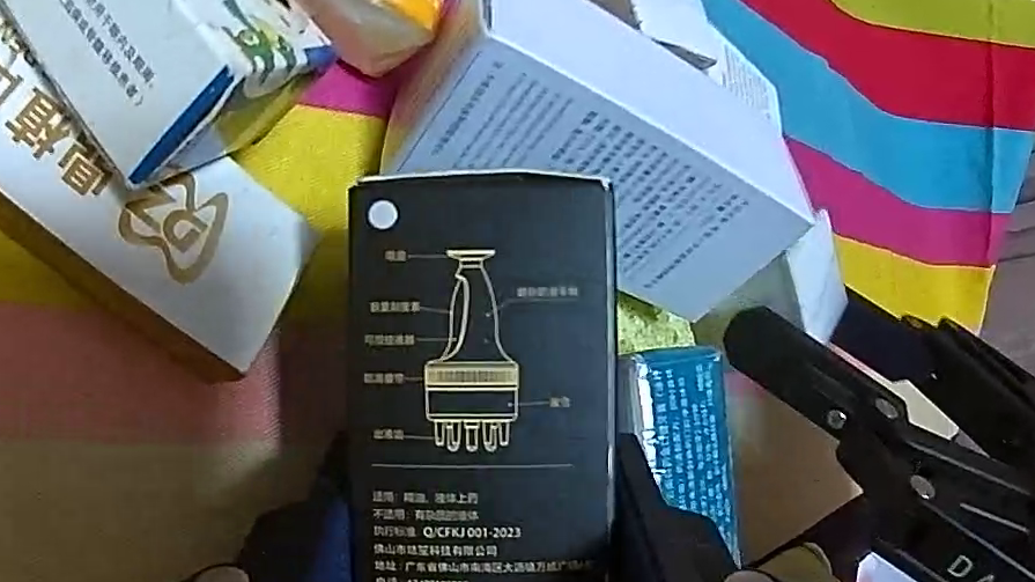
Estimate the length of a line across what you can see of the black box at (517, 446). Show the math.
Real span: about 3.7 cm
Endpoints: (349, 446), (613, 446)
Apparent span = 613 - 349 = 264 px
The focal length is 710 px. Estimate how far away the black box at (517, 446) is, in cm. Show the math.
Depth = focal length * real span / apparent span = 710 * 3.7 / 264 = 10.0 cm
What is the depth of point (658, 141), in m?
0.124
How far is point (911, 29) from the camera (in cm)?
42.9
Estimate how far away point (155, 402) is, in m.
0.109
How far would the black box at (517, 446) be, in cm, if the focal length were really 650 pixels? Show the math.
Depth = focal length * real span / apparent span = 650 * 3.7 / 264 = 9.1 cm
